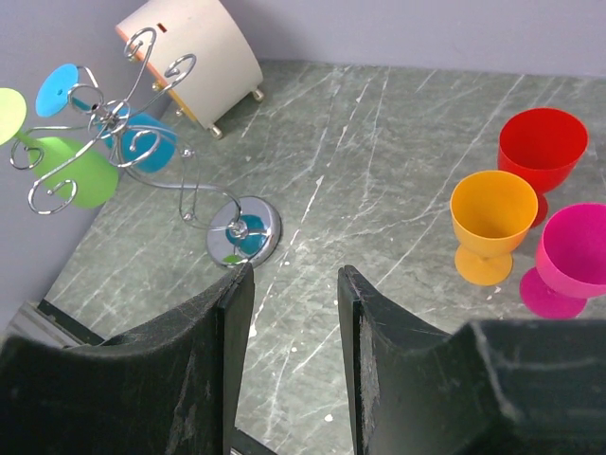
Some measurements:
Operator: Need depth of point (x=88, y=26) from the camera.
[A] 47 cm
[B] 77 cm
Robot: B
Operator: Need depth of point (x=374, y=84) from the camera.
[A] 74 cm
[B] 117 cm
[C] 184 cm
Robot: A
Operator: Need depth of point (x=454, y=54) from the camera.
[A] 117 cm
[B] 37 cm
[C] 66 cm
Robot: C
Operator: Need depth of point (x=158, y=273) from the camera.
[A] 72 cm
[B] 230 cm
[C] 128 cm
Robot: A
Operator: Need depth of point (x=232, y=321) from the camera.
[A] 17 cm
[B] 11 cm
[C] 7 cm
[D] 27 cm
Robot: B
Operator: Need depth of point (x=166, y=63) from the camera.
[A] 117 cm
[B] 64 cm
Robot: B
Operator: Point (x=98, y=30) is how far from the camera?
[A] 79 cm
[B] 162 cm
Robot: A
